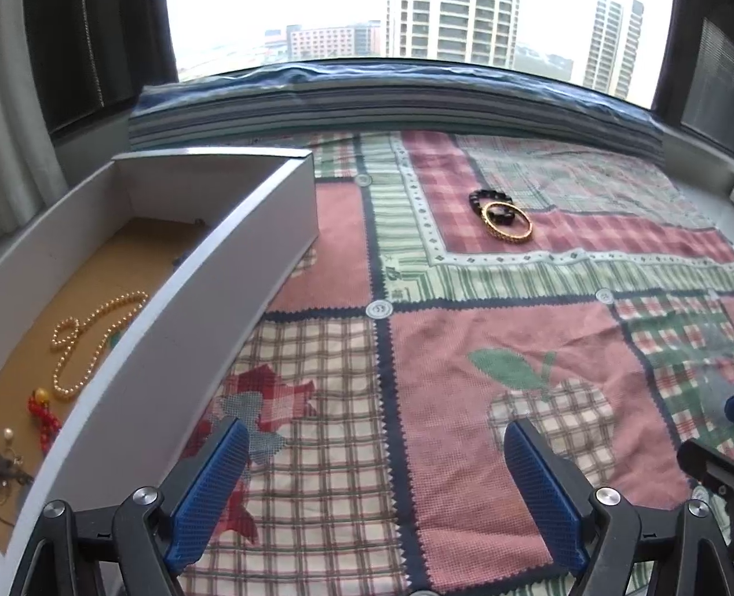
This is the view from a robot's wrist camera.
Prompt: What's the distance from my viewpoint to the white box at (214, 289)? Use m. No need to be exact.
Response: roughly 0.23 meters

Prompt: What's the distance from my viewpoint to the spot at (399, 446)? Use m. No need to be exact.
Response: roughly 0.23 meters

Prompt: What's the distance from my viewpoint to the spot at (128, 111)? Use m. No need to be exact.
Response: roughly 0.57 meters

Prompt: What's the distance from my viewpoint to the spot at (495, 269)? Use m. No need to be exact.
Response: roughly 0.35 meters

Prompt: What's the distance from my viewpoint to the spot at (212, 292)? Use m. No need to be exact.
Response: roughly 0.23 meters

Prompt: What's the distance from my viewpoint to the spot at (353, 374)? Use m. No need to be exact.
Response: roughly 0.27 meters

